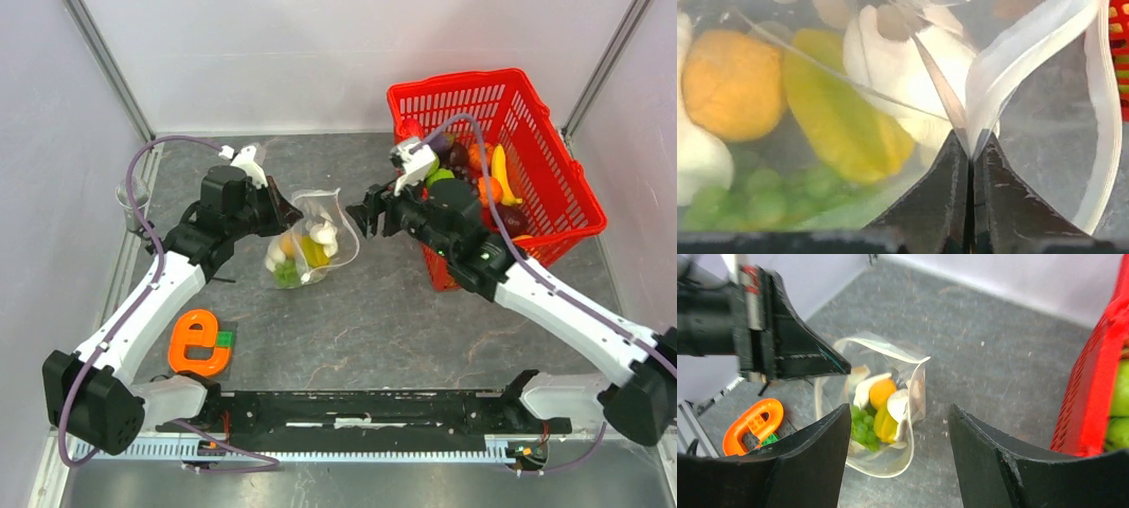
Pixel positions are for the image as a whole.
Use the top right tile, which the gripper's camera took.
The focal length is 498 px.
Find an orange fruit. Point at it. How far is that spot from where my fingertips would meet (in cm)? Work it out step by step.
Where the fingertips would meet: pixel (972, 139), depth ≈ 14.9 cm
Orange fruit: pixel (731, 84), depth ≈ 28.8 cm
Forward = object depth − fingertip depth = 28.8 − 14.9 = 13.9 cm
Right of the fingertips ≈ -14.2 cm
Down from the fingertips ≈ -1.4 cm
Total distance = √(forward² + right² + down²) = √(13.9² + (-14.2)² + (-1.4)²) = 19.9 cm
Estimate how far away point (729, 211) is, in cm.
28.0
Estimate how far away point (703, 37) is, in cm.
29.5
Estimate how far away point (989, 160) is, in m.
0.116
